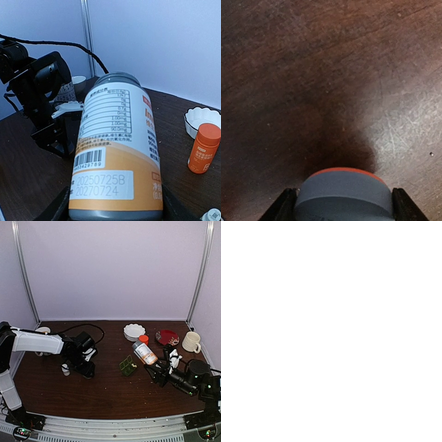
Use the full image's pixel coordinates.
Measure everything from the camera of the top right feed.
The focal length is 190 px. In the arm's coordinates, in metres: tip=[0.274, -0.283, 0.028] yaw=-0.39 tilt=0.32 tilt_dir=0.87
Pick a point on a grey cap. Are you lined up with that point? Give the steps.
Grey cap: pixel (345, 197)
Going straight down, the gripper lands at: (343, 199)
Gap right in the image ≈ -0.002 m
Gap up in the image ≈ 0.018 m
Image right, in the arm's axes = (cos(yaw), sin(yaw)) = (cos(-0.39), sin(-0.39)) = (0.925, -0.380)
Image up, in the arm's axes = (-sin(yaw), cos(yaw)) = (0.380, 0.925)
Move = gap right × image right + gap up × image up = -0.002 × (0.925, -0.380) + 0.018 × (0.380, 0.925) = (0.005, 0.017) m
New position = tip + move = (0.274, -0.283) + (0.005, 0.017) = (0.279, -0.266) m
Distance to move = √(0.005² + 0.017²) = 0.018 m
Lined up (within 0.02 m)? 0.018 < 0.02, so yes
